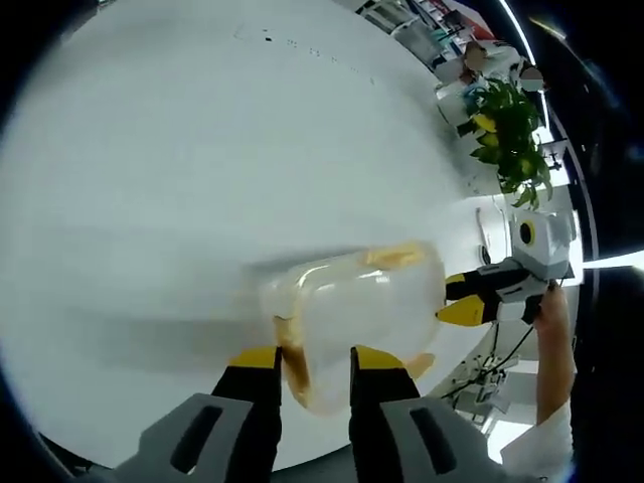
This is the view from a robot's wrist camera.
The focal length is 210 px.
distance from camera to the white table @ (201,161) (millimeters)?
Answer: 152mm
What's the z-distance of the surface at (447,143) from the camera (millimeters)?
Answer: 446mm
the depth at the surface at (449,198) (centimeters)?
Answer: 38.5cm
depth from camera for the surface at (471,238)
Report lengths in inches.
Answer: 17.4in
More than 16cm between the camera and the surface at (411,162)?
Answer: yes
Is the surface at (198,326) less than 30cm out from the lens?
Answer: yes
